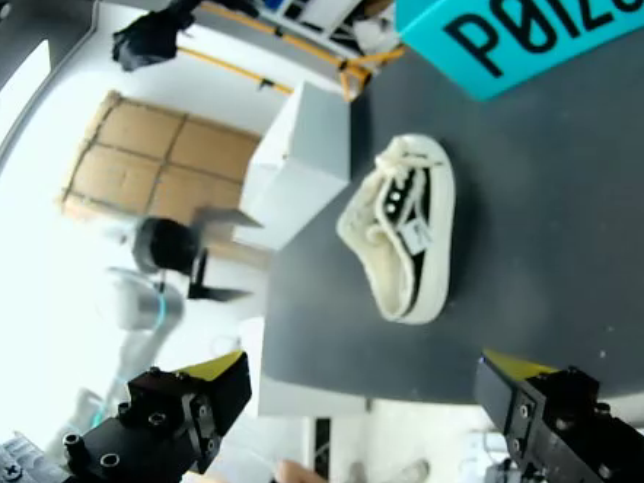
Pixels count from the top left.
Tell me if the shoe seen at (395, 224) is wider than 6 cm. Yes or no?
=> yes
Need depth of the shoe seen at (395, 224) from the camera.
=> 0.329 m
